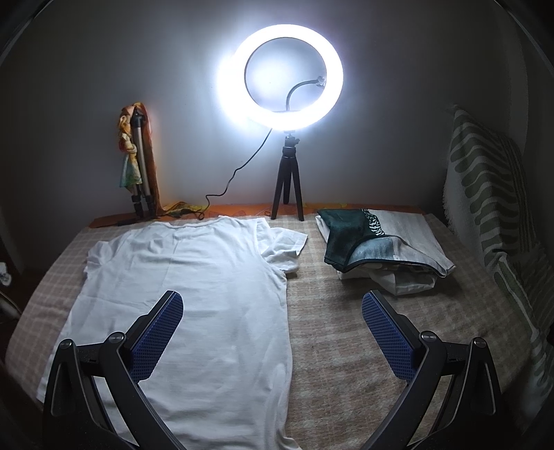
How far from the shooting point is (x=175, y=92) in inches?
16.41

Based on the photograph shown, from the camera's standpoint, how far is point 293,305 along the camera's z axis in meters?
0.315

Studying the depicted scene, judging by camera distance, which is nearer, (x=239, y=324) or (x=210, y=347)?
(x=210, y=347)

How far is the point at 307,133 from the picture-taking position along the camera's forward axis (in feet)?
1.652

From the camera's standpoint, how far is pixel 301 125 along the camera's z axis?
0.425 metres

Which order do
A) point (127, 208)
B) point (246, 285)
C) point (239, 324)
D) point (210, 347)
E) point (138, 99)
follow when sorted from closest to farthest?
point (210, 347)
point (239, 324)
point (246, 285)
point (138, 99)
point (127, 208)

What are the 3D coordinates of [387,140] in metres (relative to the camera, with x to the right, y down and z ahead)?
(0.332, -0.257, 0.509)

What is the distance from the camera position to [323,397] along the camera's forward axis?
0.624 feet

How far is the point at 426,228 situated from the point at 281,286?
0.367m

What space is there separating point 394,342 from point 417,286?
12.83 inches

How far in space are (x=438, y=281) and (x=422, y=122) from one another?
47.1cm

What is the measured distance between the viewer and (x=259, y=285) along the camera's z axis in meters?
0.350

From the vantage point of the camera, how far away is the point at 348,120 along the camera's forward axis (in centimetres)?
48.3

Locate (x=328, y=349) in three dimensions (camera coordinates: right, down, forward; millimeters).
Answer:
(76, 165, 247)

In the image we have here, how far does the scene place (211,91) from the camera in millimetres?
429

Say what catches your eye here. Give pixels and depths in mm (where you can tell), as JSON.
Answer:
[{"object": "tripod", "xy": [289, 153], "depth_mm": 475}, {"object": "striped cushion", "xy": [492, 187]}]

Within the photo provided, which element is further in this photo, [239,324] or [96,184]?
[96,184]

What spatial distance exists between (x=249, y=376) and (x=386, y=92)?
27.13 inches
